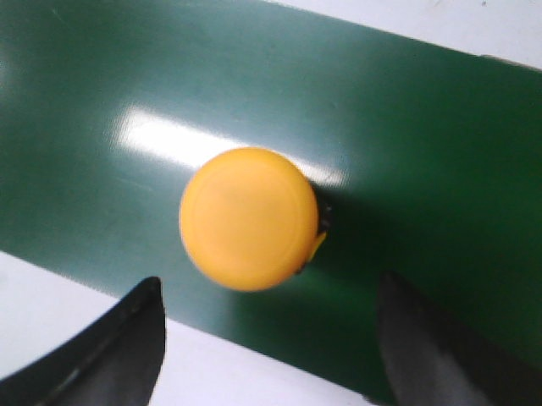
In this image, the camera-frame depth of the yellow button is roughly 4.1 in.
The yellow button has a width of 1.4 in.
